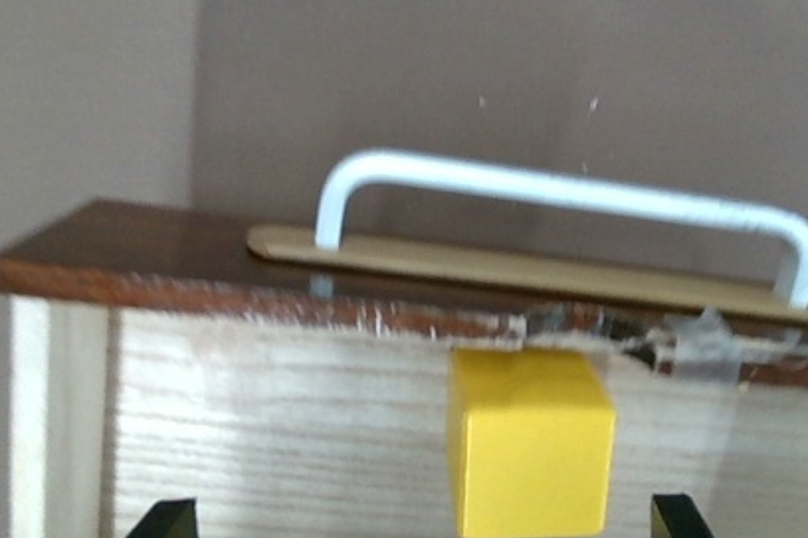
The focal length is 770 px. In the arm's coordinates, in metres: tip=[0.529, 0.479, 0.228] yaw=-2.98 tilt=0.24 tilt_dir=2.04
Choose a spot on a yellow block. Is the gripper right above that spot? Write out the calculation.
Yellow block: at (531, 410)
Going straight down, the gripper lands at: (414, 196)
Offset right in the picture ≈ 0.033 m
Offset up in the picture ≈ -0.016 m
Picture right, in the arm's axes = (cos(yaw), sin(yaw)) = (cos(-2.98), sin(-2.98)) = (-0.987, -0.161)
Picture up, in the arm's axes = (-sin(yaw), cos(yaw)) = (0.161, -0.987)
Move = offset right * picture right + offset up * picture up = 0.033 * (-0.987, -0.161) + (-0.016) * (0.161, -0.987) = (-0.035, 0.010) m
Target = tip + move = (0.529, 0.479) + (-0.035, 0.010) = (0.494, 0.489) m
Length of the move = sqrt((-0.035)^2 + 0.010^2) = 0.036 m
Lined up (within 0.02 m)? 0.036 >= 0.02, so no
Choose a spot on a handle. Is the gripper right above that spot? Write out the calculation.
Handle: at (377, 167)
Going straight down, the gripper lands at: (414, 196)
Offset right in the picture ≈ -0.011 m
Offset up in the picture ≈ 0.053 m
Picture right, in the arm's axes = (cos(yaw), sin(yaw)) = (cos(-2.98), sin(-2.98)) = (-0.987, -0.161)
Picture up, in the arm's axes = (-sin(yaw), cos(yaw)) = (0.161, -0.987)
Move = offset right * picture right + offset up * picture up = -0.011 * (-0.987, -0.161) + 0.053 * (0.161, -0.987) = (0.019, -0.051) m
Target = tip + move = (0.529, 0.479) + (0.019, -0.051) = (0.548, 0.428) m
Length of the move = sqrt(0.019^2 + (-0.051)^2) = 0.054 m
Lined up (within 0.02 m)? 0.054 >= 0.02, so no
